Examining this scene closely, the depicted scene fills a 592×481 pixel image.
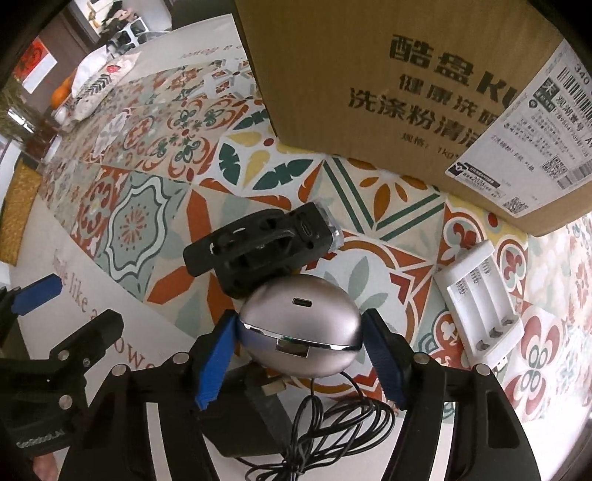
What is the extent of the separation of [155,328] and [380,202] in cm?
18.0

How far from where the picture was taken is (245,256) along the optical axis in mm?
110

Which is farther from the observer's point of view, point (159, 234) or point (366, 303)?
point (159, 234)

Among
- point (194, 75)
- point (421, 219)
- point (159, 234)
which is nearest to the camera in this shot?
point (421, 219)

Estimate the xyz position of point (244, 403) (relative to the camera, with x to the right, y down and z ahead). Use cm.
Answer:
(-2.7, 7.3, 9.3)

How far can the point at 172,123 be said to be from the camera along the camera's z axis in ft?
0.60

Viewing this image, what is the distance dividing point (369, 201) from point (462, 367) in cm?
12.8

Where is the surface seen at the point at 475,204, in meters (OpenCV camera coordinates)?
(0.127, -0.037, 0.126)

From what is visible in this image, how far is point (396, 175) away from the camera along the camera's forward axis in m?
0.14

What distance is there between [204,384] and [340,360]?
0.06m

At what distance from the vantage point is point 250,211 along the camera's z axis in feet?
0.48

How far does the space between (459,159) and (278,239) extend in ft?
0.36

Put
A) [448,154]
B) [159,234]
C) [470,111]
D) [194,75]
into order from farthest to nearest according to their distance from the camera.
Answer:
[194,75] > [159,234] > [448,154] > [470,111]

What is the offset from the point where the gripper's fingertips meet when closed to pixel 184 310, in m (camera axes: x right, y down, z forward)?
(-0.078, 0.001, 0.007)

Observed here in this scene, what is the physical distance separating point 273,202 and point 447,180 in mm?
117

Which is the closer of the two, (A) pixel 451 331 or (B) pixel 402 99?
(B) pixel 402 99

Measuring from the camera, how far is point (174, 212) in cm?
15.4

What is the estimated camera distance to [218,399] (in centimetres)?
9.5

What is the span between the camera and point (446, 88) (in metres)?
0.06

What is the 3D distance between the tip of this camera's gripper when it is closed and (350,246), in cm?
5.1

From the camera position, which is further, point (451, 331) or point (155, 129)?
point (155, 129)

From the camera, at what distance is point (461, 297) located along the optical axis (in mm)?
110

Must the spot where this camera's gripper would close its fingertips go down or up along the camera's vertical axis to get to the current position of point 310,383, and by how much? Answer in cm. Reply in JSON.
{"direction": "down", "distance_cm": 3.9}

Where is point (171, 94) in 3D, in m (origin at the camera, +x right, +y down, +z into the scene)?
(-0.165, -0.206, 0.203)

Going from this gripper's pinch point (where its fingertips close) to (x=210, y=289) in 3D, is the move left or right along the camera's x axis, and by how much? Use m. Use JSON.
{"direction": "left", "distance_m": 0.058}

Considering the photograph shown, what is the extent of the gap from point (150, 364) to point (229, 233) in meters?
0.13

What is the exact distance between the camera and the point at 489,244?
0.11m
